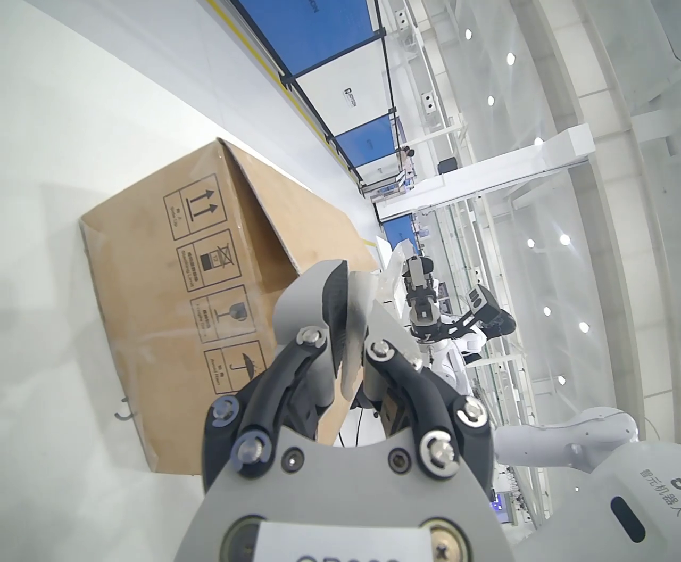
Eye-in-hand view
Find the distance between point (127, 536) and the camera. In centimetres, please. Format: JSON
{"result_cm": 17.8}
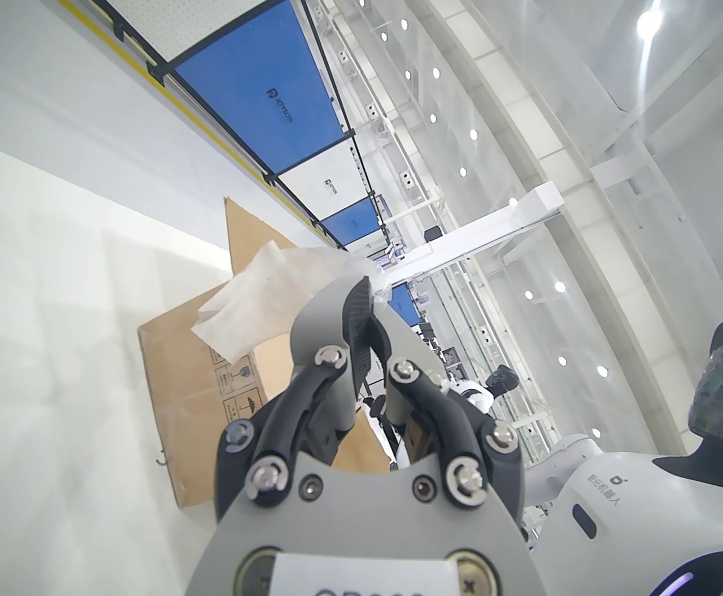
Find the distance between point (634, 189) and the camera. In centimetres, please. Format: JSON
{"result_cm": 330.4}
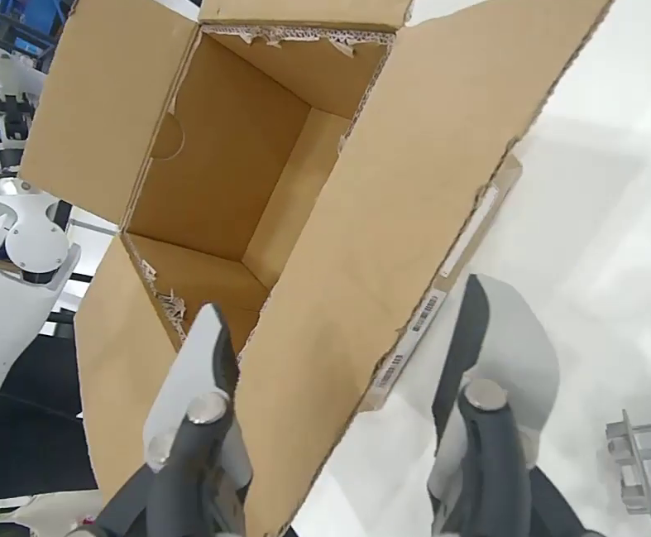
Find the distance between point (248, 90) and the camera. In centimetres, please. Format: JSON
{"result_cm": 47.0}
